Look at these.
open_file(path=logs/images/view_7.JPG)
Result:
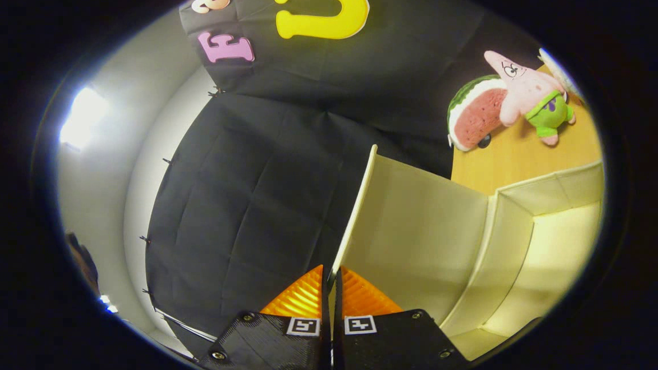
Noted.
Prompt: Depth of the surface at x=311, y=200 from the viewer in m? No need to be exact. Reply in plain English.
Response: The surface at x=311, y=200 is at a depth of 0.85 m.

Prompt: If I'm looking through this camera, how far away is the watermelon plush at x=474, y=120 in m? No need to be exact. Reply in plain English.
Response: The camera sees the watermelon plush at x=474, y=120 at a depth of 0.33 m.

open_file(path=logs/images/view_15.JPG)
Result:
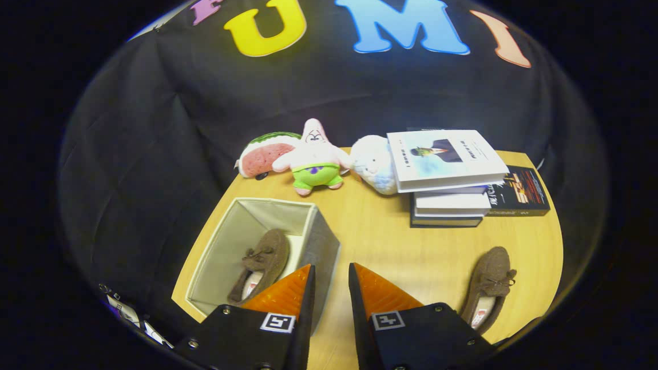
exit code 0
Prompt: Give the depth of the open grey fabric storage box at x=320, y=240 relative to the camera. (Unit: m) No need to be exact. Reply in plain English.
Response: The photo places the open grey fabric storage box at x=320, y=240 at a depth of 0.29 m.

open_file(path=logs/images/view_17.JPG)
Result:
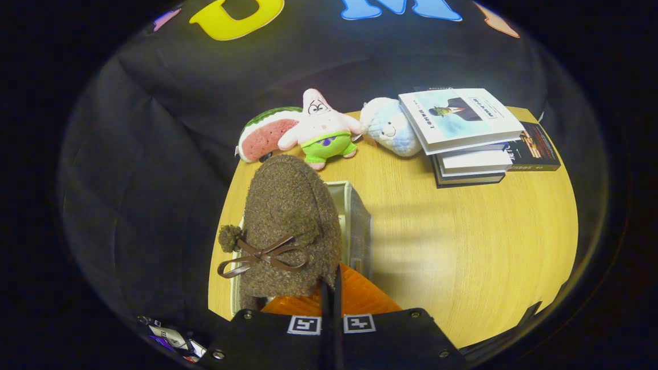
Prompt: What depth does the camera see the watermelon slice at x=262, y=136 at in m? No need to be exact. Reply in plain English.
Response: The range from the camera to the watermelon slice at x=262, y=136 is 0.53 m.

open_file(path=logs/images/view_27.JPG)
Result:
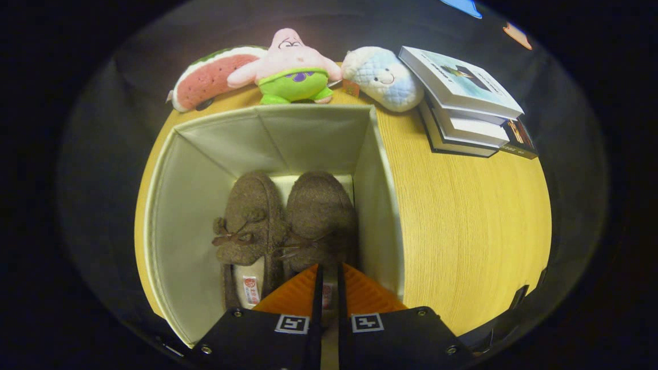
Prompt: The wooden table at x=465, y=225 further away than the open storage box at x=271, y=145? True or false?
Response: true

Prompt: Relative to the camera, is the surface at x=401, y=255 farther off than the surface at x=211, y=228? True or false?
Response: false

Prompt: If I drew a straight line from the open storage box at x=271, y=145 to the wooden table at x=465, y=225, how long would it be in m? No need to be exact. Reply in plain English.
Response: The actual distance between the open storage box at x=271, y=145 and the wooden table at x=465, y=225 is close to 0.34 m.

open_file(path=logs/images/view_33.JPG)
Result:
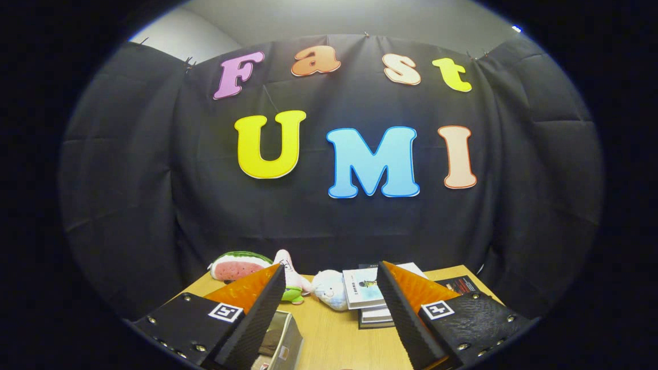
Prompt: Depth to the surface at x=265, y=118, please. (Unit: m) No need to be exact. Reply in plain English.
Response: The camera is separated from the surface at x=265, y=118 by 0.77 m.

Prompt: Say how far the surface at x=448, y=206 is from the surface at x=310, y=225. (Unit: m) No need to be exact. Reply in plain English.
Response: The distance separating the surface at x=448, y=206 and the surface at x=310, y=225 is roughly 0.60 m.

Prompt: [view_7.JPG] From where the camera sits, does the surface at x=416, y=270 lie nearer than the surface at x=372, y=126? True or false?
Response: true

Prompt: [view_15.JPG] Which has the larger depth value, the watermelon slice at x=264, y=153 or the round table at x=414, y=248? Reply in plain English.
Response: Ranking the watermelon slice at x=264, y=153 and the round table at x=414, y=248 by depth, the farther comes out as the watermelon slice.

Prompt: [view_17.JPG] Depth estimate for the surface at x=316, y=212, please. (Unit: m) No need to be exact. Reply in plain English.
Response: The z-distance from the camera to the surface at x=316, y=212 is 0.13 m.

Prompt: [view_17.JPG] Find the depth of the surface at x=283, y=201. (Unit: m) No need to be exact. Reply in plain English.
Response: From where the picture was taken, the surface at x=283, y=201 is about 0.13 m away.

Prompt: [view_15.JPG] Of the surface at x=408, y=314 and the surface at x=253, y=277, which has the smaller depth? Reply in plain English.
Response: Of the surface at x=253, y=277 and the surface at x=408, y=314, the one nearer the lens is the surface at x=408, y=314.

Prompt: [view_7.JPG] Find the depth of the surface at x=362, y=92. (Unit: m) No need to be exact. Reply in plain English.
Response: The distance between the lens and the surface at x=362, y=92 is 0.68 m.

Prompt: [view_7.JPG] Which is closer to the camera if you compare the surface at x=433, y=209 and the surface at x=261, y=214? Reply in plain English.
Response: Comparing how far the surface at x=433, y=209 and the surface at x=261, y=214 are from the camera, the nearer is the surface at x=433, y=209.

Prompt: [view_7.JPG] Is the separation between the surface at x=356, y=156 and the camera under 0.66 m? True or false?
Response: false

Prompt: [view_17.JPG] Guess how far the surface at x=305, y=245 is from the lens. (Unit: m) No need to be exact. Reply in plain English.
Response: The z-distance from the camera to the surface at x=305, y=245 is 0.11 m.

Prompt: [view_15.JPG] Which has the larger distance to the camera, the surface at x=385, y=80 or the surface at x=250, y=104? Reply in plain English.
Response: Of the pair the surface at x=385, y=80 and the surface at x=250, y=104, the one farther out is the surface at x=250, y=104.

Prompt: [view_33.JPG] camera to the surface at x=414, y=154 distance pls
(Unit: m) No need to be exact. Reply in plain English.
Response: Seen from the camera, the surface at x=414, y=154 lies at a depth of 0.71 m.

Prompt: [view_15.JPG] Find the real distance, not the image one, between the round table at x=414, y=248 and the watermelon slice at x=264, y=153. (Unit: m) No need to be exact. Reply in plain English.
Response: The real-world distance between the round table at x=414, y=248 and the watermelon slice at x=264, y=153 is approximately 0.54 m.

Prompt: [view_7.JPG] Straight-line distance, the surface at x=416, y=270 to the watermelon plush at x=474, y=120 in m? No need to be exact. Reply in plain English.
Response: The surface at x=416, y=270 and the watermelon plush at x=474, y=120 sit about 0.42 m from each other.

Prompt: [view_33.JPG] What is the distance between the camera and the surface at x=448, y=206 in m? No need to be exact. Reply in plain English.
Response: Measured from the camera, the surface at x=448, y=206 is 0.69 m away.

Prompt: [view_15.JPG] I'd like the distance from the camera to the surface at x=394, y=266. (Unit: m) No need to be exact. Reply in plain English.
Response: Judging by eye, the surface at x=394, y=266 is 0.33 m from the camera.

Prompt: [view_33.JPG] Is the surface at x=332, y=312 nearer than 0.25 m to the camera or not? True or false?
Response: false

